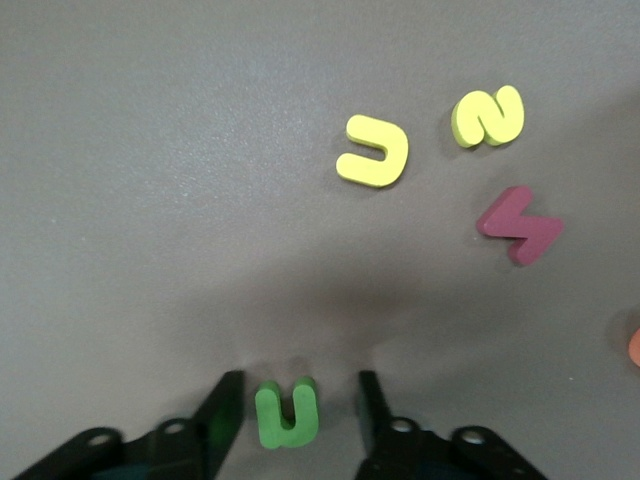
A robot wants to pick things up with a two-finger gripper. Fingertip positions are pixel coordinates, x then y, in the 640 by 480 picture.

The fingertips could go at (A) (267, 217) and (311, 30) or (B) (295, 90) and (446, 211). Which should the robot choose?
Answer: B

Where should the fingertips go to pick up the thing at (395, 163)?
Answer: [[314, 140], [431, 171]]

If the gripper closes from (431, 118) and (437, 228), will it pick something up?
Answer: No

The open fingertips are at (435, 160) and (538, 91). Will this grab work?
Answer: Yes

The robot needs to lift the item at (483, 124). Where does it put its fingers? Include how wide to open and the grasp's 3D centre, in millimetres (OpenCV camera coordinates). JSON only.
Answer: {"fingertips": [[480, 64], [486, 175]], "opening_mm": 41, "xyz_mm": [60, -47, 145]}

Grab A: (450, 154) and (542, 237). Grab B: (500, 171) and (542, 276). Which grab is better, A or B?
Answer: B

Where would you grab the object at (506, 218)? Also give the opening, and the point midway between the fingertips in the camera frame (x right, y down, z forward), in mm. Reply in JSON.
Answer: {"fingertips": [[470, 185], [563, 265]], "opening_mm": 48, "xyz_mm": [74, -7, 148]}

